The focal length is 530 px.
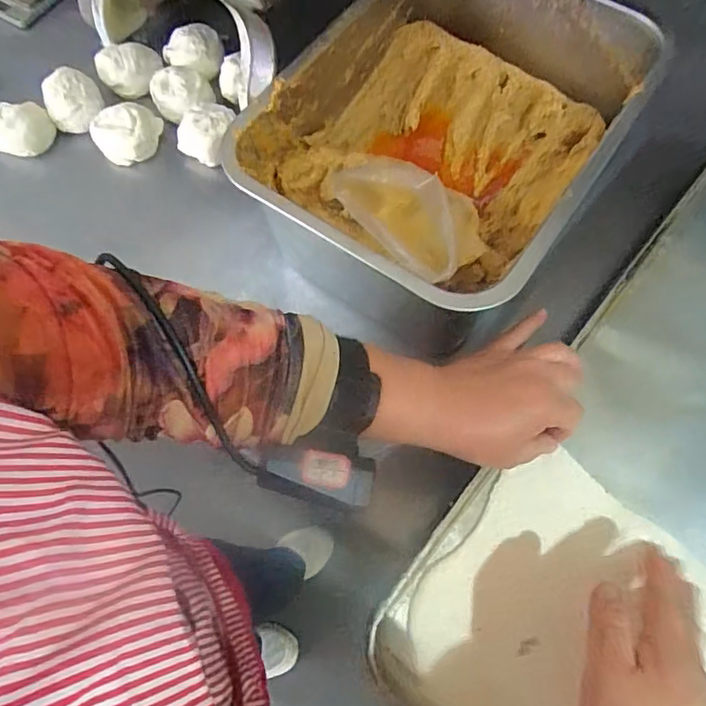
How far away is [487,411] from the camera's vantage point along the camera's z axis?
35.1 centimetres

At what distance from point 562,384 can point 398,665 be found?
0.732 ft

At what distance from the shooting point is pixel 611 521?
390 millimetres

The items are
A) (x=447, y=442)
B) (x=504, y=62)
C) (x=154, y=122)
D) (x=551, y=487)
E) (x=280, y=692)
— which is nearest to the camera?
(x=447, y=442)

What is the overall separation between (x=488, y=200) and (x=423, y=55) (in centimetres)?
17.1

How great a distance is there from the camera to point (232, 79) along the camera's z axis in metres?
0.614

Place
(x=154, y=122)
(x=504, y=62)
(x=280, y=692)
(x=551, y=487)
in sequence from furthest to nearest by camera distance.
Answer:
(x=280, y=692) → (x=154, y=122) → (x=504, y=62) → (x=551, y=487)

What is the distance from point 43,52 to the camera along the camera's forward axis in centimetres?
70.2

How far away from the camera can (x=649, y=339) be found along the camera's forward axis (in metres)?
0.446

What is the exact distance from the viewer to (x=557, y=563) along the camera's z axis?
379 mm

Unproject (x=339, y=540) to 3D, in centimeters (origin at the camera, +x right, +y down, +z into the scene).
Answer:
(-3.0, 40.7, 115.7)

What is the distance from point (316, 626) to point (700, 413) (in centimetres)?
96.4

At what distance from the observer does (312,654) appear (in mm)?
1136

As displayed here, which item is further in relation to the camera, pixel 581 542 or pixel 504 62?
pixel 504 62

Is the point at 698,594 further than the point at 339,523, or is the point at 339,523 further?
the point at 339,523

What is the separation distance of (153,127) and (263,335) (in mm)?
432

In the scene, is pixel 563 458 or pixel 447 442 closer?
pixel 447 442

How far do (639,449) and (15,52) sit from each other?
0.875 meters

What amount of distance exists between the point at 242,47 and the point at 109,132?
0.173 m

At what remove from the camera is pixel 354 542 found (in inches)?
45.32

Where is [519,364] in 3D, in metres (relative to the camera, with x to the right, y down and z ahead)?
(0.116, 0.008, 0.370)

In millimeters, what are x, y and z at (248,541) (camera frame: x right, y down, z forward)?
(-227, 412, 1165)

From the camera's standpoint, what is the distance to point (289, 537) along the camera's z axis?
1.170m
